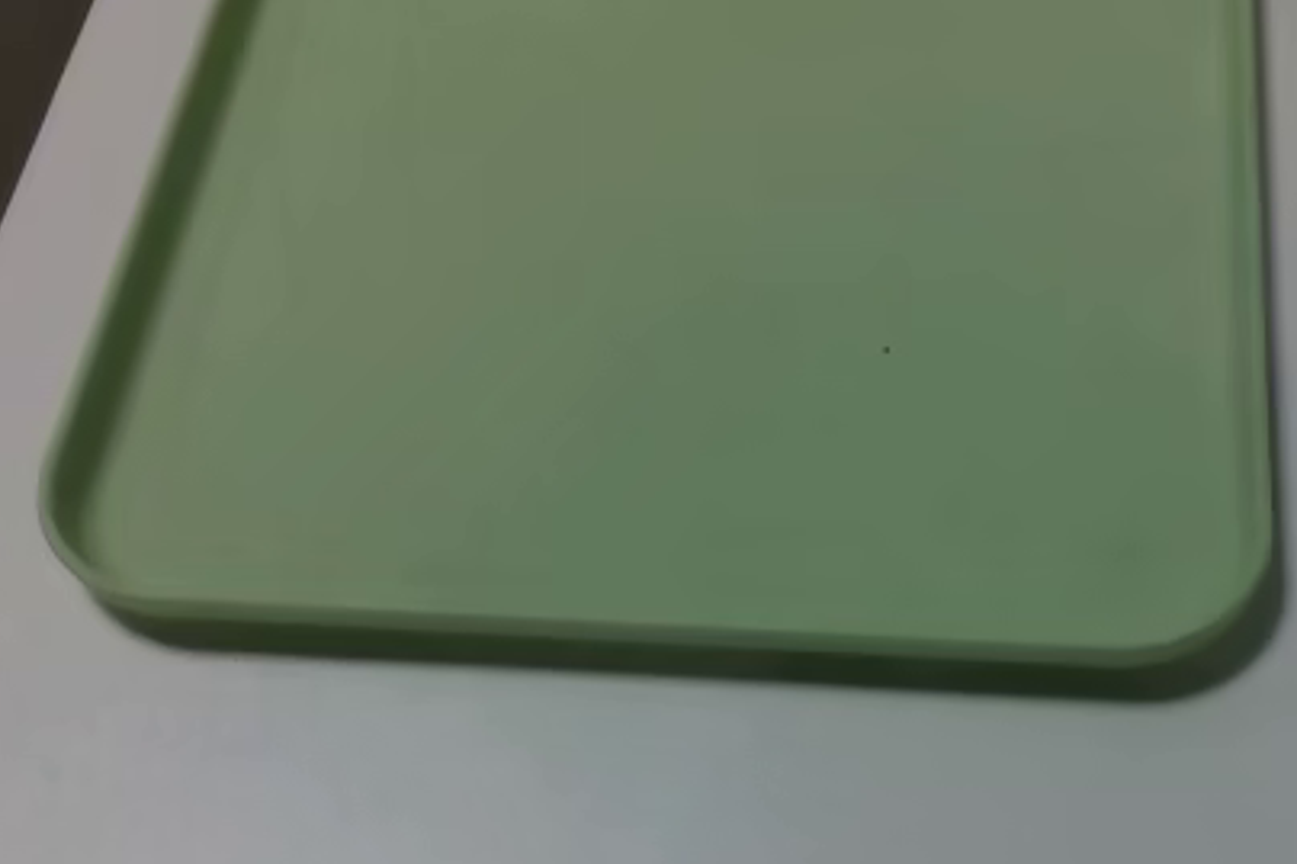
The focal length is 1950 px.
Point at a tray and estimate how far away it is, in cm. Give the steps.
Location: (656, 281)
Edges: (113, 293), (1263, 293)
Apparent size = 1263 - 113 = 1150 px
Real size ≈ 25.9 cm
Depth = focal length · real size / apparent size = 1950 · 25.9 / 1150 = 43.9 cm
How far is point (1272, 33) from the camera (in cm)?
49.1
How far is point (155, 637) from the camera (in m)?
0.403
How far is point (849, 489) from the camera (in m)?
0.421
